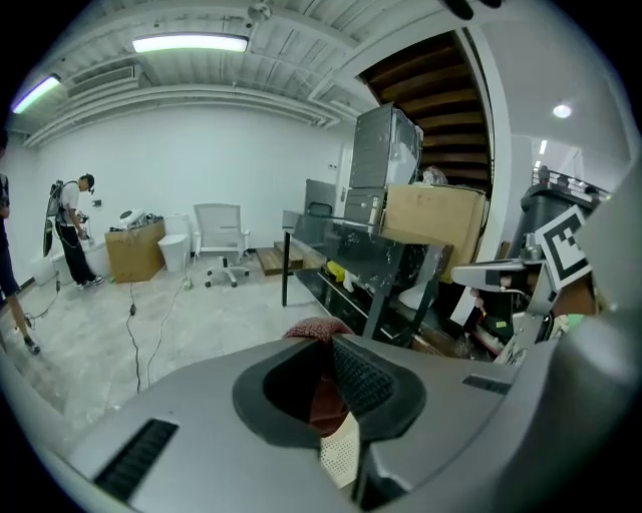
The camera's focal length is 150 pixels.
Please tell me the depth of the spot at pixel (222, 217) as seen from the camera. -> 1.29 meters
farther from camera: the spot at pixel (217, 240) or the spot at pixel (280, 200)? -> the spot at pixel (280, 200)
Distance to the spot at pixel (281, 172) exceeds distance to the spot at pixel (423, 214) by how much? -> 1.76 meters
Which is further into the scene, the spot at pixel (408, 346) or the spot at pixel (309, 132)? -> the spot at pixel (309, 132)
